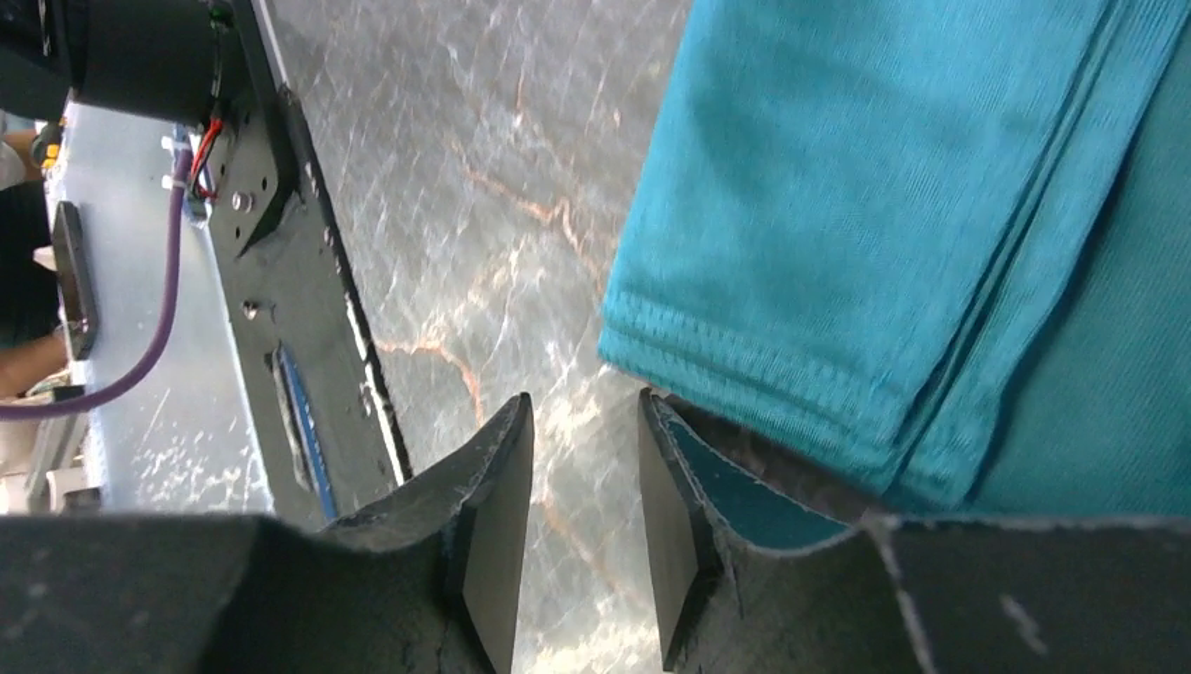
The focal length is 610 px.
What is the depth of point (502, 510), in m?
0.099
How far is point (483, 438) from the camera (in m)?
0.112
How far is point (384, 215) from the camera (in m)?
0.236
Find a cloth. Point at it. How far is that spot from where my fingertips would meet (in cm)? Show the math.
Where the fingertips would meet: at (585, 407), depth ≈ 15.0 cm
Cloth: at (895, 134), depth ≈ 11.0 cm
Ahead = object depth - fingertip depth = 11.0 - 15.0 = -4.0 cm
Right of the fingertips ≈ 5.7 cm
Down from the fingertips ≈ -5.4 cm
Distance = sqrt(ahead^2 + right^2 + down^2) = sqrt((-4.0)^2 + 5.7^2 + (-5.4)^2) = 8.8 cm
